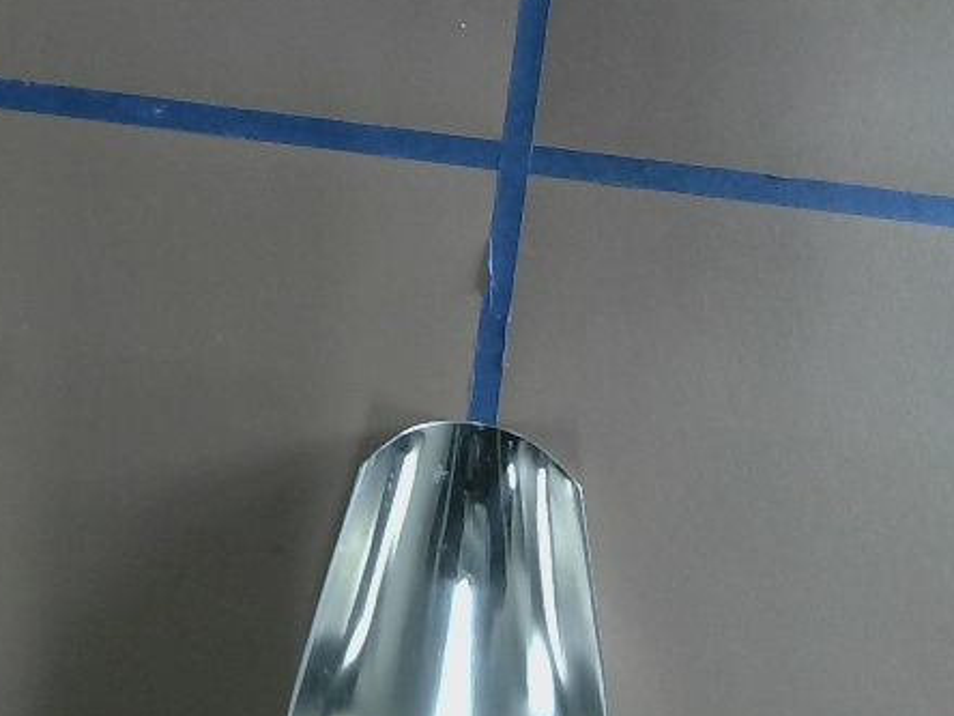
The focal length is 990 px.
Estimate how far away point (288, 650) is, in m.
0.329
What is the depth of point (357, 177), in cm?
32.9
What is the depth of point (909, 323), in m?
0.338
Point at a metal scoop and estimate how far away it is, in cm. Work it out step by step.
Location: (486, 637)
Edge pixels: (314, 617), (594, 617)
Size in the image = 594 - 314 = 280 px
Real size ≈ 8.8 cm
Distance from the camera = focal length × real size / size in the image = 990 × 8.8 / 280 = 31.1 cm
